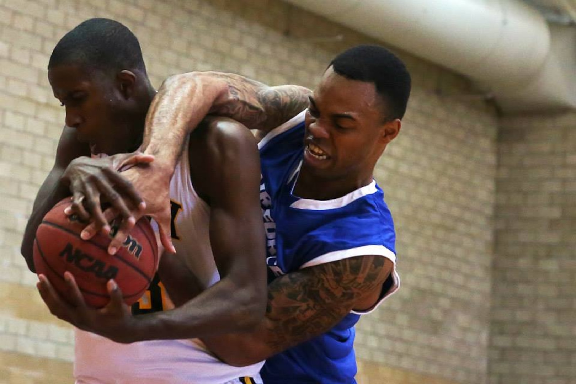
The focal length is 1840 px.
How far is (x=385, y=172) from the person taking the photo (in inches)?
778

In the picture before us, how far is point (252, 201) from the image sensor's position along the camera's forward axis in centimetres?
602

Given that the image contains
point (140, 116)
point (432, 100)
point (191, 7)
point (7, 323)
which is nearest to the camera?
point (140, 116)

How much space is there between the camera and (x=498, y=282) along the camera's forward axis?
21680 millimetres

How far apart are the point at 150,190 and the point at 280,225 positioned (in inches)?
54.7

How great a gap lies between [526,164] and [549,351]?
2.41 metres

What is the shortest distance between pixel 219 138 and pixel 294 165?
106 centimetres

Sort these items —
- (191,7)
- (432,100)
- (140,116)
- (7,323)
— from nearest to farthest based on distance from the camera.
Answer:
(140,116), (7,323), (191,7), (432,100)

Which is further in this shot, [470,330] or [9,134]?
[470,330]

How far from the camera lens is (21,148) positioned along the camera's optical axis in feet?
47.8

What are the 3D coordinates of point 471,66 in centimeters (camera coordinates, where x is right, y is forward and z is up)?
(200, 2008, 137)

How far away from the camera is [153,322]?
5.46 m

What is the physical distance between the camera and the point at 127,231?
205 inches

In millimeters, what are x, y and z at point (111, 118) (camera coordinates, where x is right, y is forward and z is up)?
(-580, 6031, 239)

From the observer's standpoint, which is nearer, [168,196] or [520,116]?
[168,196]

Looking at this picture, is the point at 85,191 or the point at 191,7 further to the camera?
the point at 191,7

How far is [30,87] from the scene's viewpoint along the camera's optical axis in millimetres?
14742

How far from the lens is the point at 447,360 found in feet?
67.9

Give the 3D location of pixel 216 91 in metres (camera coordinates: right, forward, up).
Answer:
(-0.25, 6.42, 0.35)

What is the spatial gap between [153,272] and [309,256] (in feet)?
3.86

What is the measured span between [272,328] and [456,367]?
48.2 feet

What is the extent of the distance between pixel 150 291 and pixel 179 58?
1065 cm

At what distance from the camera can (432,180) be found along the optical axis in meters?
20.7
